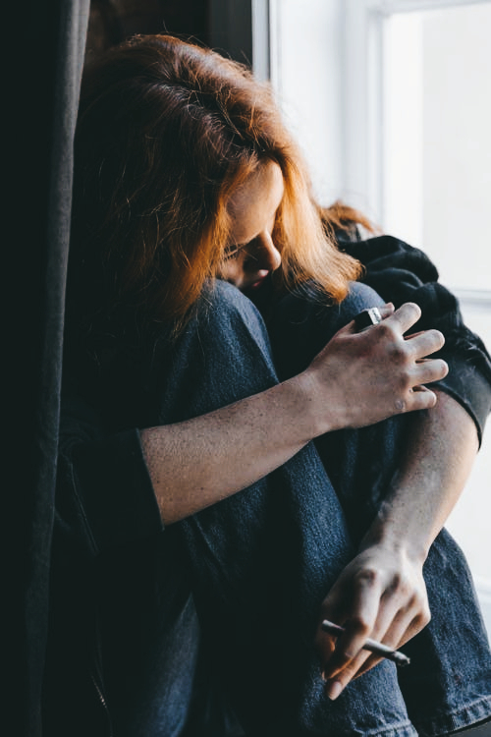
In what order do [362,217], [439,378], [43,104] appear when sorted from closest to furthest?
1. [43,104]
2. [439,378]
3. [362,217]

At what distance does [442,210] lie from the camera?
1372 mm

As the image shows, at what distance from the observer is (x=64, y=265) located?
2.45 ft

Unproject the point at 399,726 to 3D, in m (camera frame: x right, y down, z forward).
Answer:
(0.15, 0.35, 0.85)

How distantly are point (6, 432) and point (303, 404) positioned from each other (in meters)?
0.30

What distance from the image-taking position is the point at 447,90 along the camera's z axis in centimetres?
132

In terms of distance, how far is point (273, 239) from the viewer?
106 centimetres

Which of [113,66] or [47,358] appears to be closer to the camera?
[47,358]

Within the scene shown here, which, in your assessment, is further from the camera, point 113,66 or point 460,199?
point 460,199

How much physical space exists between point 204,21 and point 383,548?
95cm

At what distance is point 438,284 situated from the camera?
1.04 metres

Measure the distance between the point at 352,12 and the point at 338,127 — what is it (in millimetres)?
171

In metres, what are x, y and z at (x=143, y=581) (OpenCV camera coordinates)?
(-0.11, 0.24, 0.95)

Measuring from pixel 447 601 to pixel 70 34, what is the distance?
2.22 feet

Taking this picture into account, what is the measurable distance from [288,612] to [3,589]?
0.28 m

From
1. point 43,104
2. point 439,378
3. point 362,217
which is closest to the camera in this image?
point 43,104

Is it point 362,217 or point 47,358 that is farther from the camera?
point 362,217

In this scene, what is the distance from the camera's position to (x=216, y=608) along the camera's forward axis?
91cm

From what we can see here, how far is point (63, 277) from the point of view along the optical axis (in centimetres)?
75

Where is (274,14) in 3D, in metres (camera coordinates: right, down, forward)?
(0.04, -0.53, 1.29)

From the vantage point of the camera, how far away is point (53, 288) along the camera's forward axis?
2.41 ft

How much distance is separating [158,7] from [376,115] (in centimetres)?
42

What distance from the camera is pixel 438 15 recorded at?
1.27 m
